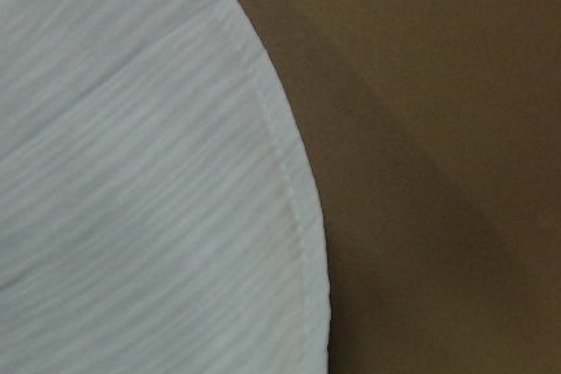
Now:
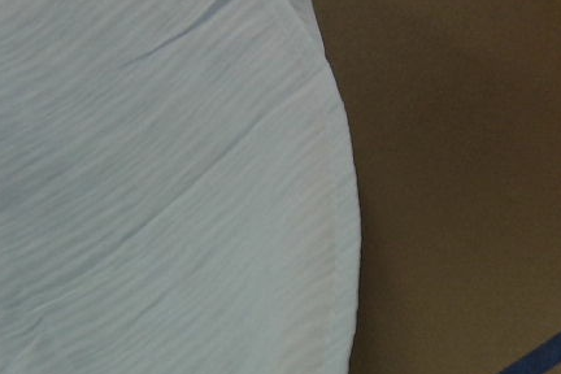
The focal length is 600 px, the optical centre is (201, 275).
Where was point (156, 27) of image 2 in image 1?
[61, 24]
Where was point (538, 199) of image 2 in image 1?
out of view
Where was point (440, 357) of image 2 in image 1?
out of view
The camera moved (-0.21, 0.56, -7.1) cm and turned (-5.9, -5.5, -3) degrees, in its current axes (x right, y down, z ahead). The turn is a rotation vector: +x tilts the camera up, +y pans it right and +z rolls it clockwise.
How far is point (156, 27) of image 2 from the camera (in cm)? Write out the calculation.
Same point in image 1: (61, 24)
Lens distortion: small
With the camera's turn undone = (61, 24) rotated by (5.9, 5.5, 3) degrees = (130, -53)
Disparity in y = -53 - 27 = -80 px
Pixels from centre = -53 - 275 = -328 px
Depth = (focal length * move down - pixels from centre * move ahead) / disparity = (600 * 0.56 - (-328) * (-7.1)) / (-80) = (336 - 2328.8) / (-80) = -1992.8 / (-80) = 24.9 cm
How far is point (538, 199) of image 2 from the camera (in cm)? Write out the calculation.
Same point in image 1: out of view, so can't triangulate
Depth by eye ≈ 23.0 cm
